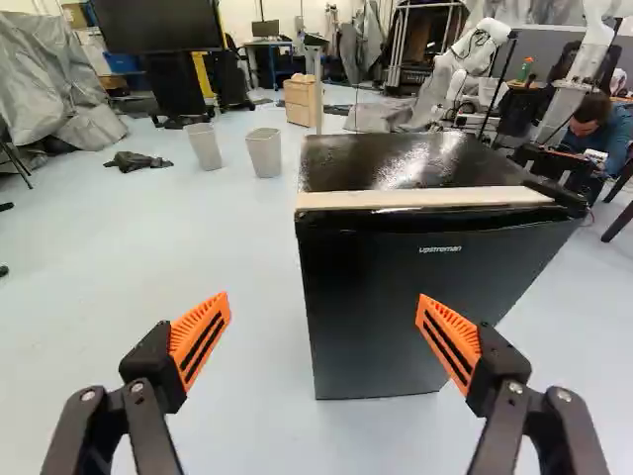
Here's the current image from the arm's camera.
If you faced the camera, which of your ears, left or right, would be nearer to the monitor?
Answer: Right
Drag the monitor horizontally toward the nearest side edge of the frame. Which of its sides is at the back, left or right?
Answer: Right
